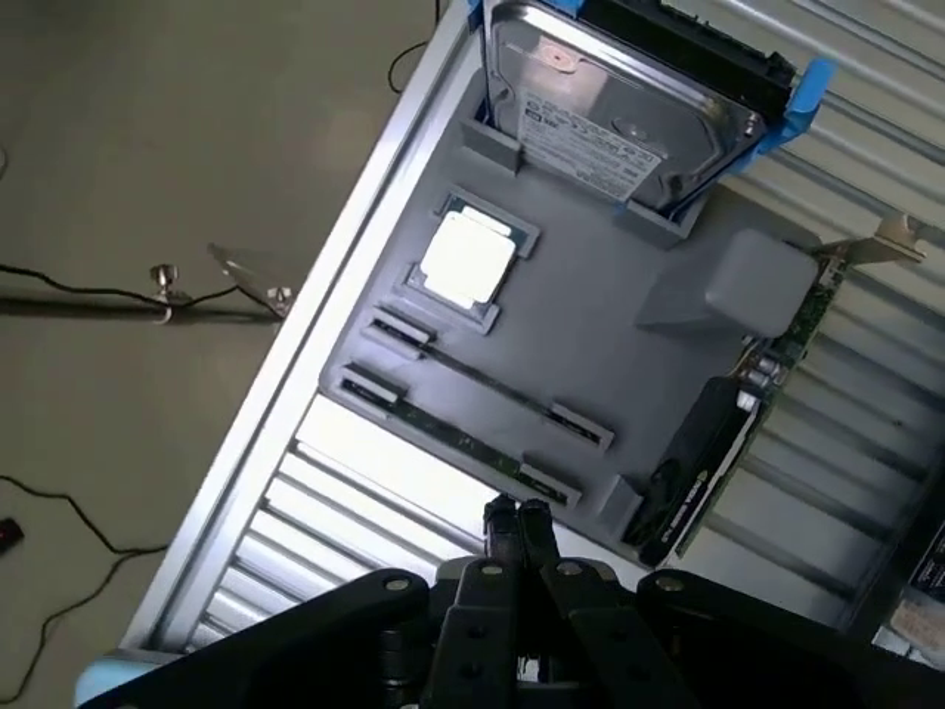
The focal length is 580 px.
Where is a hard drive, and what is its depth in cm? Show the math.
Position in the image: (625, 96)
Edges: (484, 34), (748, 151)
Size in the image = sqrt((748 - 484)^2 + (151 - 34)^2) = 289 px
True size: about 10.0 cm
Depth = focal length * true size / size in the image = 580 * 10.0 / 289 = 20.1 cm
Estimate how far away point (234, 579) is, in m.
0.342
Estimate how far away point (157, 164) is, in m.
1.213
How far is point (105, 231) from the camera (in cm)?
122.4
